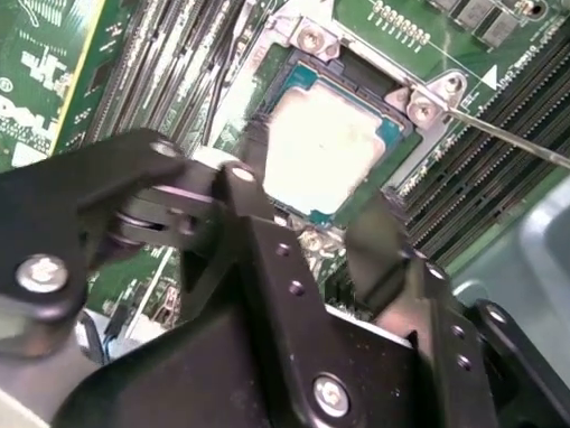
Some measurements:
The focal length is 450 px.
What distance separates the cpu @ (327, 146) from the camera? (in cm) Reply in plain English.
Depth: 16.1 centimeters.
Camera distance of the spot at pixel (53, 85)? (in cm) Reply in plain English.
The depth is 16.3 centimeters.
As seen in the photo, which lies farther from the camera: the spot at pixel (187, 195) or the spot at pixel (557, 167)? Reply in plain English.
It's the spot at pixel (557, 167).
